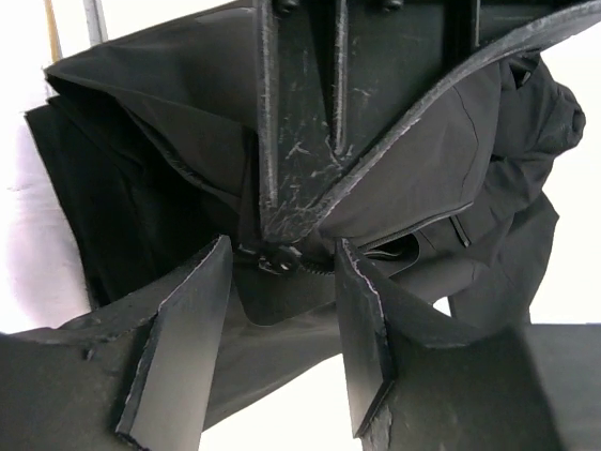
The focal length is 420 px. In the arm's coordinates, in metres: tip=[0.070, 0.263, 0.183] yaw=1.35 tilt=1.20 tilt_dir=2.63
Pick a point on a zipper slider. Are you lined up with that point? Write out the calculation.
Zipper slider: at (278, 256)
Going straight down, the gripper lands at: (282, 246)
Offset right in the picture: about -0.003 m
Offset up in the picture: about -0.004 m
Picture right, in the arm's axes = (cos(yaw), sin(yaw)) = (cos(1.35), sin(1.35)) = (0.219, 0.976)
Picture up, in the arm's axes = (-sin(yaw), cos(yaw)) = (-0.976, 0.219)
Move = offset right * picture right + offset up * picture up = -0.003 * (0.219, 0.976) + (-0.004) * (-0.976, 0.219) = (0.003, -0.004) m
Goal = tip + move = (0.070, 0.263) + (0.003, -0.004) = (0.073, 0.259) m
Length of the move = sqrt(0.003^2 + (-0.004)^2) = 0.005 m
Lined up (within 0.02 m)? 0.005 < 0.02, so yes
